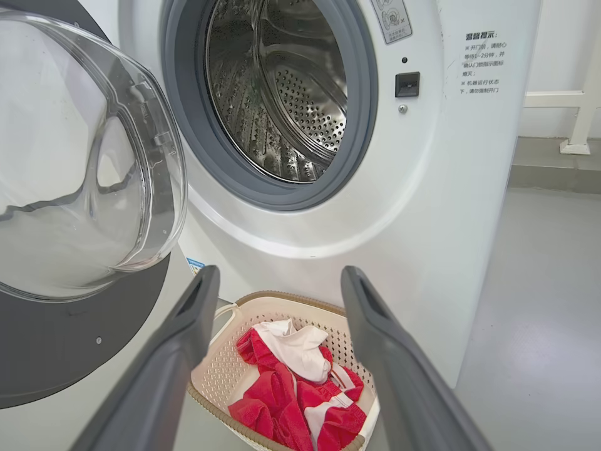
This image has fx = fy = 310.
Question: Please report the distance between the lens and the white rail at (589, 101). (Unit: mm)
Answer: Roughly 885 millimetres.

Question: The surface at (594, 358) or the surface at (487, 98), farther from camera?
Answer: The surface at (594, 358).

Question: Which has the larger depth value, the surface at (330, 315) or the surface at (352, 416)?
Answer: The surface at (330, 315).

